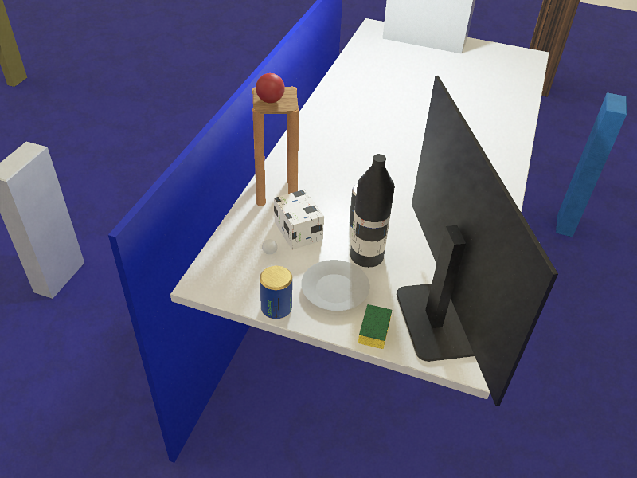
Query: Is the sponge @ <375, 327> located more distant from the camera compared to the spot at pixel <561, 476>?
Result: no
Query: Depth estimate for the bottle @ <372, 214>, please. Reply in plain English.
Result: From where the picture was taken, the bottle @ <372, 214> is about 1.45 m away.
Query: closer one? the spot at pixel <405, 411> / the ball @ <270, 88>
Reply in plain English.
Result: Measured from the camera, the closer of the spot at pixel <405, 411> and the ball @ <270, 88> is the ball @ <270, 88>.
